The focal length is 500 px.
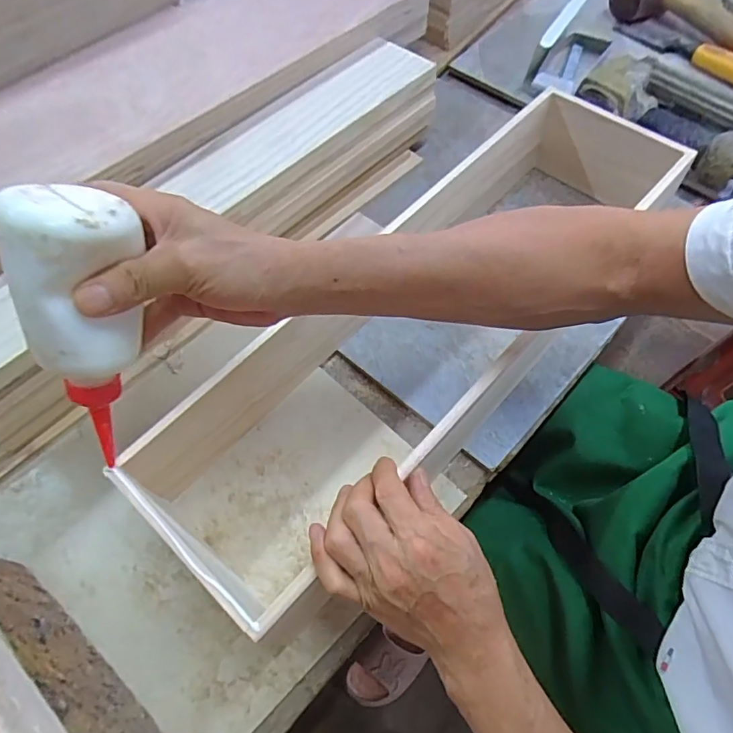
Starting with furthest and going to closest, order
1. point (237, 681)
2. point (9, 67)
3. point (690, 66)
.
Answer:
point (690, 66) > point (9, 67) > point (237, 681)

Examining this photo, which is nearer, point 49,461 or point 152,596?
point 152,596

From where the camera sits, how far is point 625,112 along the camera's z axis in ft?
1.844

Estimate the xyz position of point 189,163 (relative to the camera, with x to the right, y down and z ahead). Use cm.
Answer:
(-16.2, -18.4, 49.6)

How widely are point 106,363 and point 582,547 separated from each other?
41.1 centimetres

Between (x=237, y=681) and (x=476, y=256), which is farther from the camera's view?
(x=237, y=681)

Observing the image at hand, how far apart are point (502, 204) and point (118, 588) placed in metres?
0.539

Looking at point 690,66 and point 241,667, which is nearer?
point 241,667

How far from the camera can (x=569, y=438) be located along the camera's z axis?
0.492 metres

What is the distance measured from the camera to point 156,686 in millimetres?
355

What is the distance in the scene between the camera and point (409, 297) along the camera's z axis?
32.3 centimetres

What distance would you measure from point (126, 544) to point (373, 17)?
0.596 m

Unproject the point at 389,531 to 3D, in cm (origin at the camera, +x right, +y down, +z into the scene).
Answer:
(1.5, 10.4, 29.8)

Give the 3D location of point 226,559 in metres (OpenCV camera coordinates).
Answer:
(-0.114, 0.161, 0.403)

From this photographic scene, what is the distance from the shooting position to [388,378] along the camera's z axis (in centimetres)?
47.9

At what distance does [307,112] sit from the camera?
0.544 metres

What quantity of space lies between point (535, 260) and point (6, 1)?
59.8 centimetres

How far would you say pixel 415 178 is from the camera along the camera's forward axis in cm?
62.5

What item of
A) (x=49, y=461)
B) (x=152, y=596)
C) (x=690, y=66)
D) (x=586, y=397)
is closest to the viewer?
(x=152, y=596)

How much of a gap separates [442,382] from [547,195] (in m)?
0.279

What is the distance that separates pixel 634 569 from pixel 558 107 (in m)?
0.473

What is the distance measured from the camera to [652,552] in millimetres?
375

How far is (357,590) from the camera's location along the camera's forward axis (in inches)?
11.70
